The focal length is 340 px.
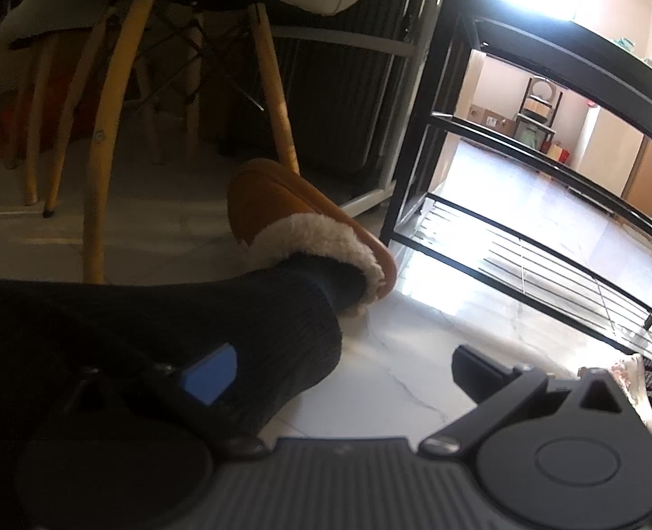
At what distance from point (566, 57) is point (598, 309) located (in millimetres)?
579

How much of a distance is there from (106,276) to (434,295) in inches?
20.48

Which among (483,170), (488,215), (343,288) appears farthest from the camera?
(483,170)

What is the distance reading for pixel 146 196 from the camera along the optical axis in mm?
639

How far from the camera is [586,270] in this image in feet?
2.219

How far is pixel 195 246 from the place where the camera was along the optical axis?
520 mm

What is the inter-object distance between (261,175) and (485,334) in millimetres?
409

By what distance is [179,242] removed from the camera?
523 mm

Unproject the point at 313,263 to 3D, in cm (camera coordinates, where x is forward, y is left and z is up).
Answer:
(36.9, 1.3, 0.1)

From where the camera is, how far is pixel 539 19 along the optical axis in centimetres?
31.1

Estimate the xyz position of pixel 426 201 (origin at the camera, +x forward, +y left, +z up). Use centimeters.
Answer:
(89.5, -28.1, 17.9)

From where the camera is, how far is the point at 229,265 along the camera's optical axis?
49.7 cm

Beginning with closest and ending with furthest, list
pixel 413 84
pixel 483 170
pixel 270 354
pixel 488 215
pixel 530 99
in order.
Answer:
1. pixel 270 354
2. pixel 413 84
3. pixel 488 215
4. pixel 483 170
5. pixel 530 99

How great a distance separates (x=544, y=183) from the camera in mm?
2027

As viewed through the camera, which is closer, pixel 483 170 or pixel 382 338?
pixel 382 338

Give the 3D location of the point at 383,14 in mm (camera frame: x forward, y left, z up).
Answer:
(529, -109, 509)

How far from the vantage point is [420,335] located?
0.447 metres

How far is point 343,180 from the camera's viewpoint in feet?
2.388

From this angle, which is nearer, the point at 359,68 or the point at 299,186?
the point at 299,186

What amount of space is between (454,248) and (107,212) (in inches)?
28.70

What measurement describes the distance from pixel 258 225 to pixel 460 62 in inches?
22.93

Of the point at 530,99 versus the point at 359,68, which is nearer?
the point at 359,68

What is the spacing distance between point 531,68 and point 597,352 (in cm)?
65.3
